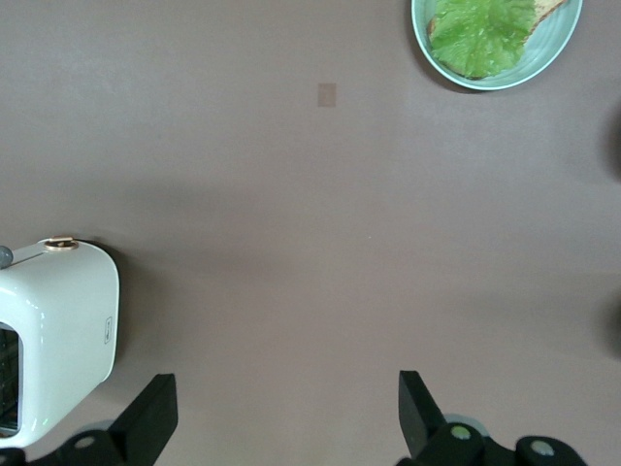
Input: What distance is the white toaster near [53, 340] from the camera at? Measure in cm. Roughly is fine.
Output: 44 cm.
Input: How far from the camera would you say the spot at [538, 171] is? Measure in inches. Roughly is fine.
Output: 20 in.
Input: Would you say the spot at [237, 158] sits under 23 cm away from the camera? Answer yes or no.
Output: No.
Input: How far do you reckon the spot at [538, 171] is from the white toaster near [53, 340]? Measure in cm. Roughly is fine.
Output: 65 cm.
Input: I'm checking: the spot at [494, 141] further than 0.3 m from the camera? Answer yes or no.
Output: Yes.
